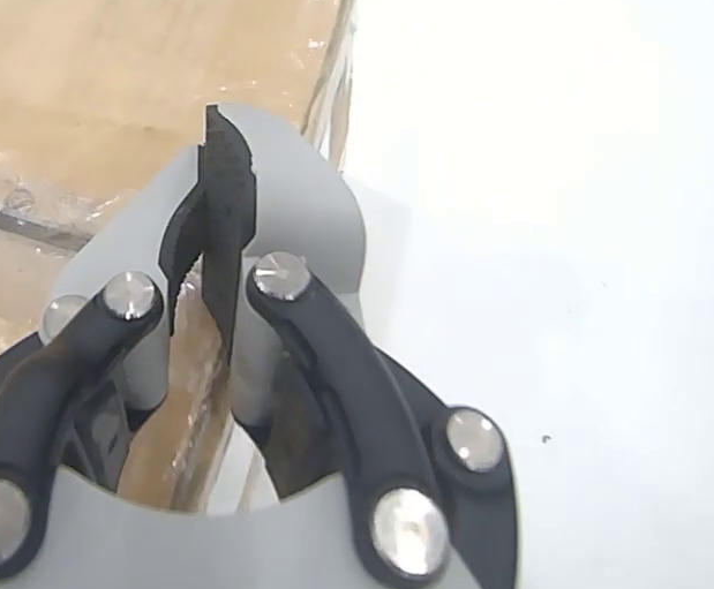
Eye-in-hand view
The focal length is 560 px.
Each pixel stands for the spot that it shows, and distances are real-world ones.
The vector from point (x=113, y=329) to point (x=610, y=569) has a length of 27 cm.
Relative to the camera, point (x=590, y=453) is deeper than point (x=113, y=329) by 22 cm.
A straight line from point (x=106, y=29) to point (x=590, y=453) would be 27 cm long.
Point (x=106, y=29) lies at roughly 16 cm from the camera.
